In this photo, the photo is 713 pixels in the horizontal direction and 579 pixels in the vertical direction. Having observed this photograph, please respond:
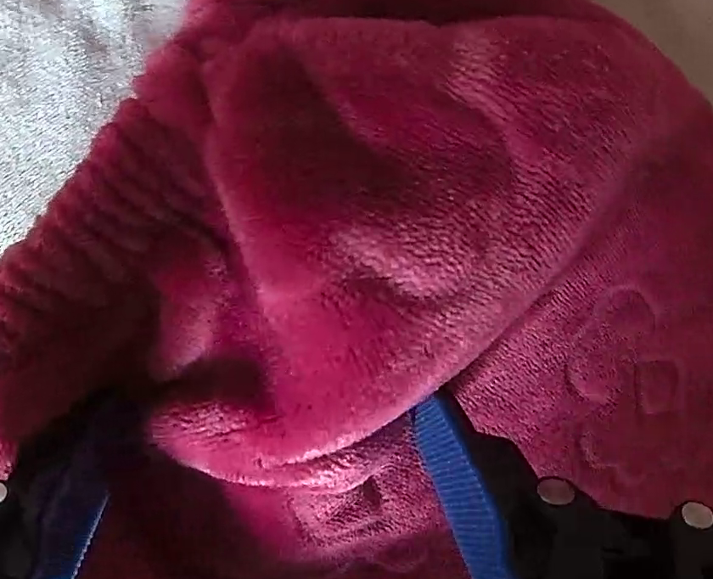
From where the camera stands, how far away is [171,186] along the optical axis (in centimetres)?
10.5

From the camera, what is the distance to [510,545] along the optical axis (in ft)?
0.248

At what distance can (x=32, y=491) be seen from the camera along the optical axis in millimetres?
71

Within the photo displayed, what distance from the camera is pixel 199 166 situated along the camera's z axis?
0.348 ft

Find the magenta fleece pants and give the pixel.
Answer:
[449, 219]

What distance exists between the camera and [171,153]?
0.342ft

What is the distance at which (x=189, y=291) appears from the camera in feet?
0.345
